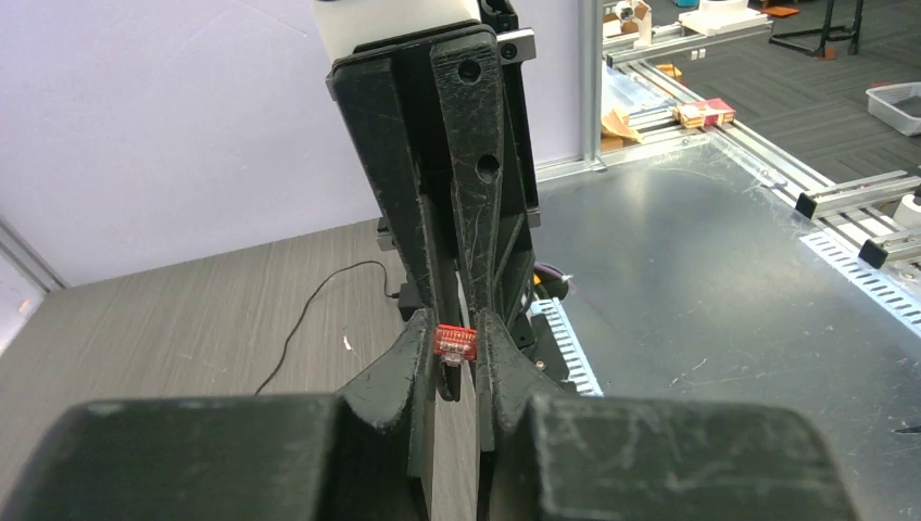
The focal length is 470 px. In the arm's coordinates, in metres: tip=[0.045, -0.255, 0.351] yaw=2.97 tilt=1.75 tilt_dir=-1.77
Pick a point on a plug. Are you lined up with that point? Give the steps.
Plug: at (455, 341)
Going straight down, the gripper lands: below the picture
Offset right in the picture ≈ 0.001 m
Offset up in the picture ≈ -0.008 m (as if seen from straight overhead; perspective puts the point's pixel above the landing spot)
Picture right, in the arm's axes = (cos(yaw), sin(yaw)) = (cos(2.97), sin(2.97)) = (-0.985, 0.171)
Picture up, in the arm's axes = (-sin(yaw), cos(yaw)) = (-0.171, -0.985)
Move = offset right × picture right + offset up × picture up = 0.001 × (-0.985, 0.171) + (-0.008) × (-0.171, -0.985) = (0.000, 0.008) m
Goal = tip + move = (0.045, -0.255) + (0.000, 0.008) = (0.045, -0.247) m
Distance to move = √(0.000² + 0.008²) = 0.008 m
Lined up (within 0.02 m)? 0.008 < 0.02, so yes
